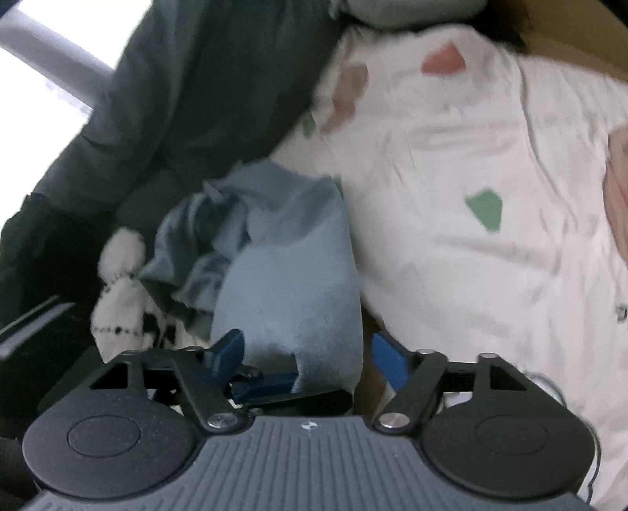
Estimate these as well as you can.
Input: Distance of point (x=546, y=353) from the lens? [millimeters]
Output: about 173 millimeters
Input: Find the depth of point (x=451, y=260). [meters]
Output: about 0.261 meters
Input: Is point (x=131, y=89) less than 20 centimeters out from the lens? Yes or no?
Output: no
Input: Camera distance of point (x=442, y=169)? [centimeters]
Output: about 30.6 centimeters
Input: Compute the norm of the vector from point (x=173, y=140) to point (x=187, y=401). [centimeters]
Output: about 50.4 centimeters
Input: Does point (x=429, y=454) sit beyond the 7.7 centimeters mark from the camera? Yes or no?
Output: no
